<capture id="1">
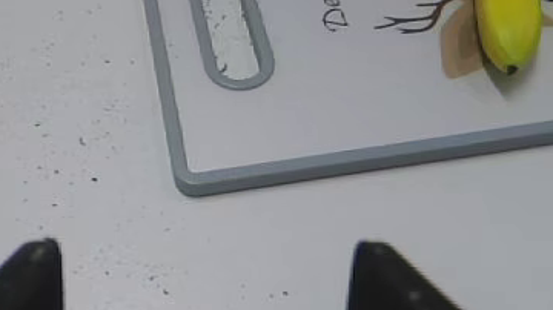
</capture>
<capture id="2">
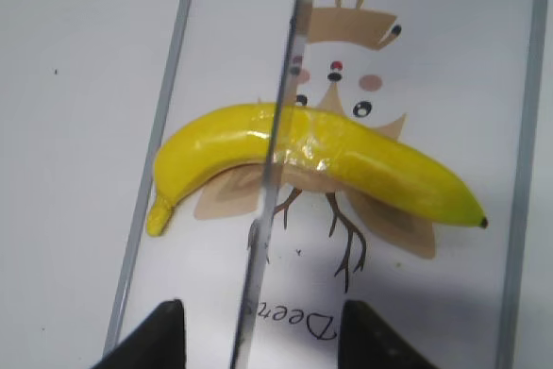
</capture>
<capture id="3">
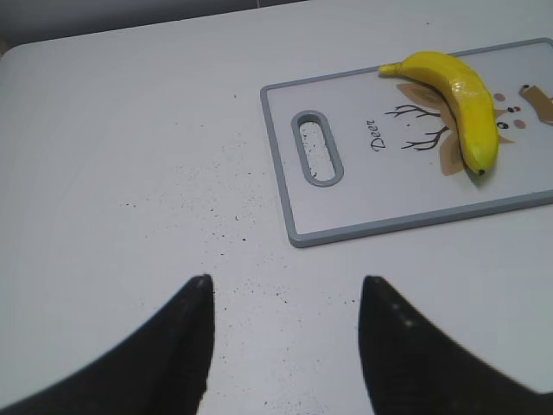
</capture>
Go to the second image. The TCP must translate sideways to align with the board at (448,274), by 97 mm right.
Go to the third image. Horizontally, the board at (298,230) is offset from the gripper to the right.
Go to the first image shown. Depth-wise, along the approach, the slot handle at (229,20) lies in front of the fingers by 322 mm.
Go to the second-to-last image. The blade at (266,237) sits 136 mm from the gripper's fingertips.
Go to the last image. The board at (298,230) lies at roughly 373 mm from the camera.
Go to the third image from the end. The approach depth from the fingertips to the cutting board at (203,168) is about 236 mm.
